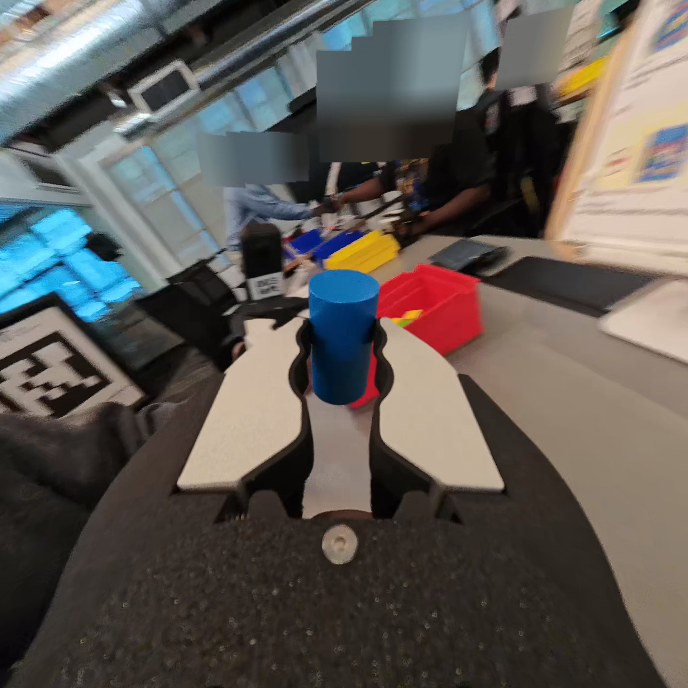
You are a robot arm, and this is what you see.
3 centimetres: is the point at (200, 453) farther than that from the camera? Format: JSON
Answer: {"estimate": true}
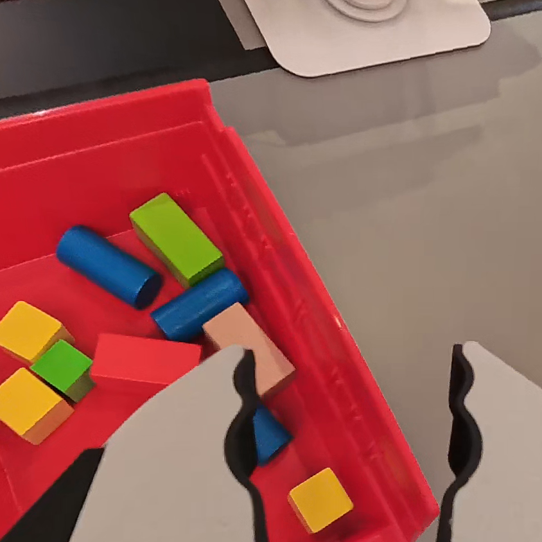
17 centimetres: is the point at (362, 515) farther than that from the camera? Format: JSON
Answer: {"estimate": true}
